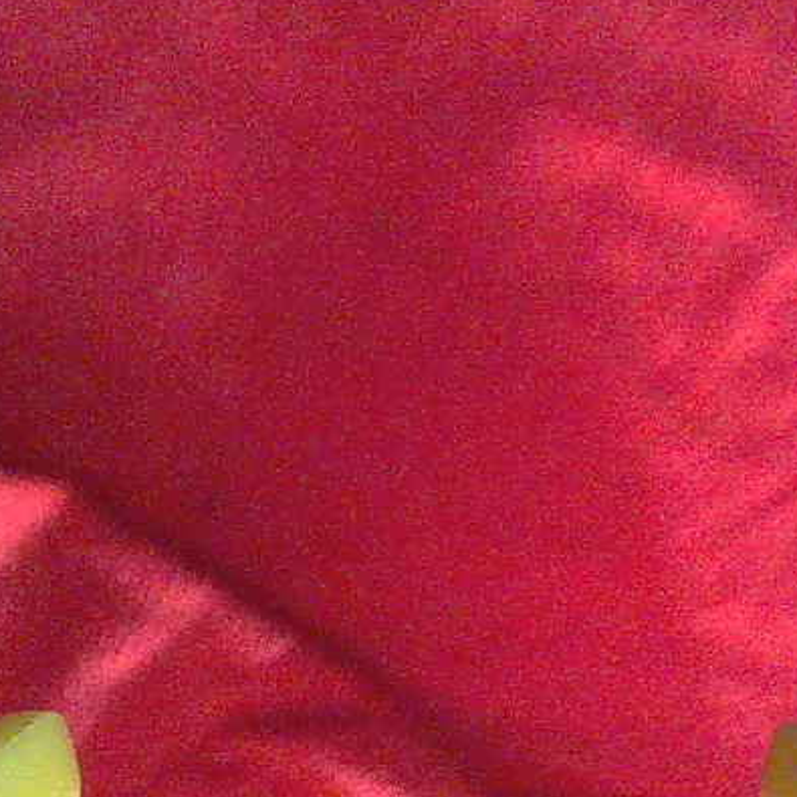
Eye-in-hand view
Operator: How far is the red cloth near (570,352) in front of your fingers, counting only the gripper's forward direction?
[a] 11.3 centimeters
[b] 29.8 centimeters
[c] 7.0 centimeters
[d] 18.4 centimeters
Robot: [c]
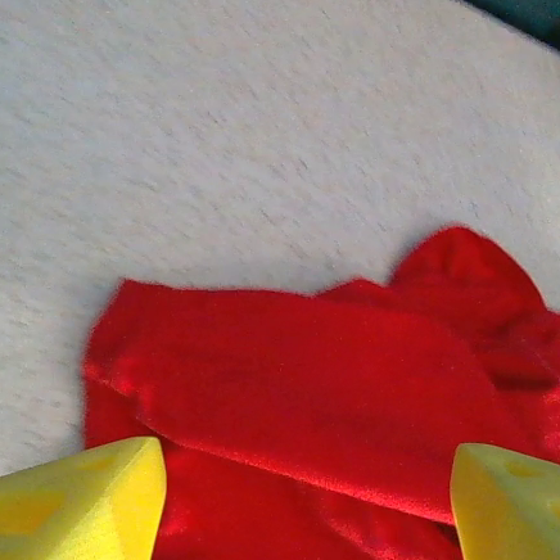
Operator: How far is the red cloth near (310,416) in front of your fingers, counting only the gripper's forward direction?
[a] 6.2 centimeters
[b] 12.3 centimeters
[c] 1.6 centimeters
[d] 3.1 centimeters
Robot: [b]
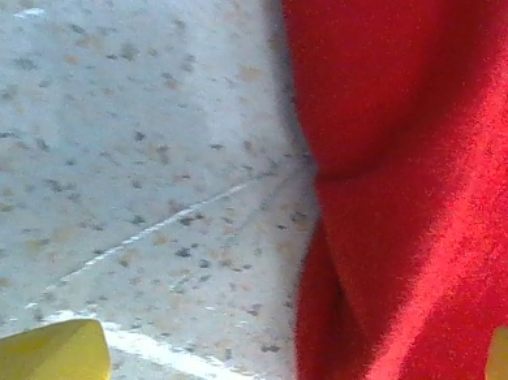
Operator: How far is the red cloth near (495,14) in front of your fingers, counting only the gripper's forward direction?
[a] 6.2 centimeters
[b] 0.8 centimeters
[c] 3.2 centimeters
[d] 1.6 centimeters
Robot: [a]
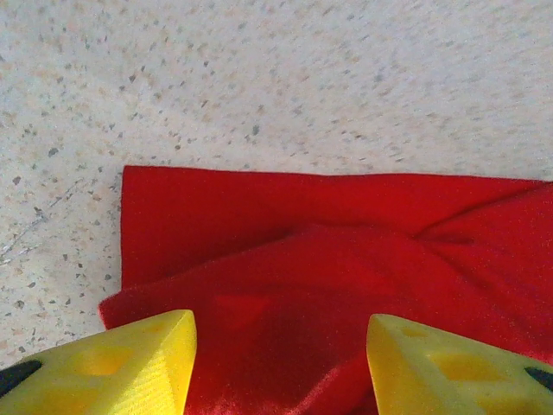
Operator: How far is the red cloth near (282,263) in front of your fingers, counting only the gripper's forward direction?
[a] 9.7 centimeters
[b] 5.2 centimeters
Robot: [b]
